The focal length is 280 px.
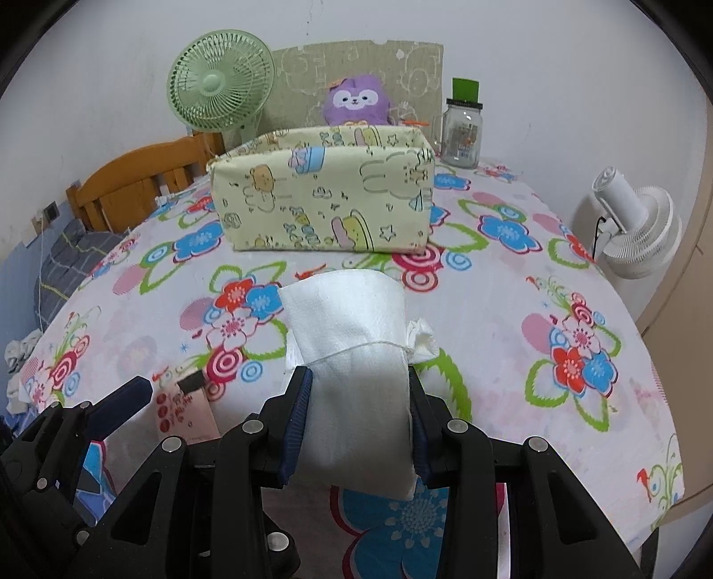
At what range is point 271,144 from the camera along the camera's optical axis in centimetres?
29.9

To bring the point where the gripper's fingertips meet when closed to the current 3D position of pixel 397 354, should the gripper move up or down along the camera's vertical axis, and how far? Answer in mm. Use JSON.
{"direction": "up", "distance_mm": 19}

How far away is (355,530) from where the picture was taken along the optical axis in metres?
0.10

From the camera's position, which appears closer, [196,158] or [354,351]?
[354,351]

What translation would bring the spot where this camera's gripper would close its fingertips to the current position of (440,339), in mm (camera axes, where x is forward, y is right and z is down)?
(47, 56, -14)

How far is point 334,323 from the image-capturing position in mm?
106

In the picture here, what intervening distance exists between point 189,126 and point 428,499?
0.64 m

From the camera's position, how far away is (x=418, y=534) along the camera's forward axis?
3.65 inches

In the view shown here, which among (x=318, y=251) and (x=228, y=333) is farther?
(x=318, y=251)

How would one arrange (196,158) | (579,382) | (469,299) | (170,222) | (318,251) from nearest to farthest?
(579,382), (469,299), (318,251), (170,222), (196,158)

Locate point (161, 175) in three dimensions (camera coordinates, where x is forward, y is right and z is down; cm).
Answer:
(65.0, -62.1, -41.8)

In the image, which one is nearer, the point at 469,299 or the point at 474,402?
the point at 474,402

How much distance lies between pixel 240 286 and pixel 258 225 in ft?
0.20

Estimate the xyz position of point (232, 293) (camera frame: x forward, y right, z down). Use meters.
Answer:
(0.220, -0.105, -0.010)

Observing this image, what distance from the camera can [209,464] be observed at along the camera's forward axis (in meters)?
0.06

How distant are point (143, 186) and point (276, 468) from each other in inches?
39.82

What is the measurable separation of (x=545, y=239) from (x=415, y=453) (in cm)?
31.4

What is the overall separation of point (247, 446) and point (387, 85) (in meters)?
0.68

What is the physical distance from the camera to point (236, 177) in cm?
20.0

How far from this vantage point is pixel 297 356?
127 mm

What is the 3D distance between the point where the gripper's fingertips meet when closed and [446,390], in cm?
5.8

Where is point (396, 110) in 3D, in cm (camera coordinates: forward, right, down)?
(51.2, 9.6, -45.0)

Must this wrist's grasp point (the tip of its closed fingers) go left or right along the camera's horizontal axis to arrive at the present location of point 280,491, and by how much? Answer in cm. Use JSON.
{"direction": "left", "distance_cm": 3.9}

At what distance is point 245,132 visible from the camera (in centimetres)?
46.8

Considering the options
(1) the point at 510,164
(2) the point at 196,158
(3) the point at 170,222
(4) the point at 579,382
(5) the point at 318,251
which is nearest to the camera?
(4) the point at 579,382

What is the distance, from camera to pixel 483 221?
29.6 centimetres

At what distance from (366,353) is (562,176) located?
2.589ft
